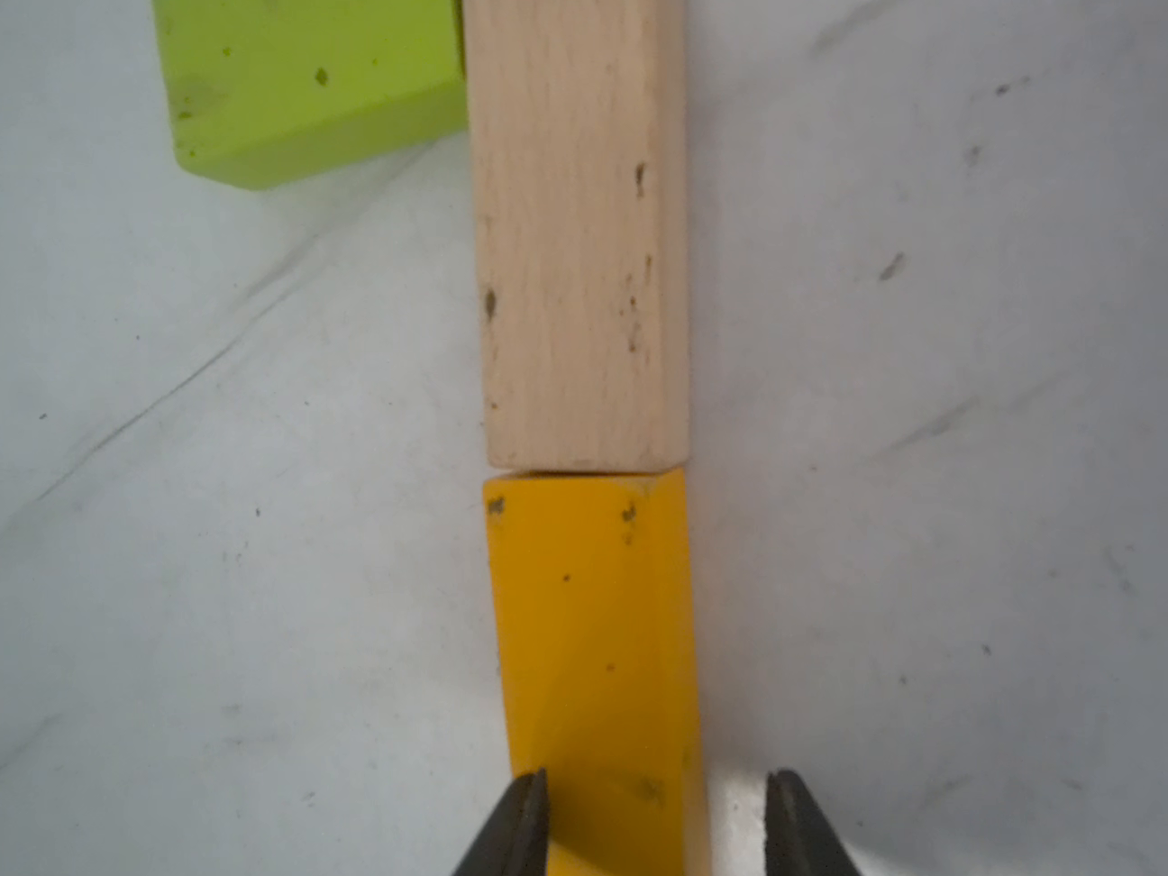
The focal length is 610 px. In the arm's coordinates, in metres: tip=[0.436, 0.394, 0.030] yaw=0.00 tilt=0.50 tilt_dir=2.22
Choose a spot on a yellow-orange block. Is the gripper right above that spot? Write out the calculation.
Yellow-orange block: at (593, 630)
Where the gripper would land: (663, 806)
Offset right in the image ≈ -0.007 m
Offset up in the image ≈ 0.030 m
Image right, in the arm's axes = (cos(yaw), sin(yaw)) = (cos(0.00), sin(0.00)) = (1.000, 0.000)
Image up, in the arm's axes = (-sin(yaw), cos(yaw)) = (0.000, 1.000)
Move = offset right · image right + offset up · image up = -0.007 · (1.000, 0.000) + 0.030 · (0.000, 1.000) = (-0.007, 0.030) m
New position = tip + move = (0.436, 0.394) + (-0.007, 0.030) = (0.429, 0.424) m
Distance to move = √((-0.007)² + 0.030²) = 0.031 m
Lined up (within 0.02 m)? 0.031 ≥ 0.02, so no
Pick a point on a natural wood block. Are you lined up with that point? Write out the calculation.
Natural wood block: at (579, 200)
Where the gripper would land: (663, 806)
Offset right in the image ≈ -0.008 m
Offset up in the image ≈ 0.084 m
Image right, in the arm's axes = (cos(yaw), sin(yaw)) = (cos(0.00), sin(0.00)) = (1.000, 0.000)
Image up, in the arm's axes = (-sin(yaw), cos(yaw)) = (0.000, 1.000)
Move = offset right · image right + offset up · image up = -0.008 · (1.000, 0.000) + 0.084 · (0.000, 1.000) = (-0.008, 0.084) m
New position = tip + move = (0.436, 0.394) + (-0.008, 0.084) = (0.428, 0.478) m
Distance to move = √((-0.008)² + 0.084²) = 0.084 m
Lined up (within 0.02 m)? 0.084 ≥ 0.02, so no
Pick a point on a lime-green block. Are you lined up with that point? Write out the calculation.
Lime-green block: at (302, 50)
Where the gripper would land: (663, 806)
Offset right in the image ≈ -0.053 m
Offset up in the image ≈ 0.108 m
Image right, in the arm's axes = (cos(yaw), sin(yaw)) = (cos(0.00), sin(0.00)) = (1.000, 0.000)
Image up, in the arm's axes = (-sin(yaw), cos(yaw)) = (0.000, 1.000)
Move = offset right · image right + offset up · image up = -0.053 · (1.000, 0.000) + 0.108 · (0.000, 1.000) = (-0.053, 0.108) m
New position = tip + move = (0.436, 0.394) + (-0.053, 0.108) = (0.383, 0.502) m
Distance to move = √((-0.053)² + 0.108²) = 0.120 m
Lined up (within 0.02 m)? 0.120 ≥ 0.02, so no
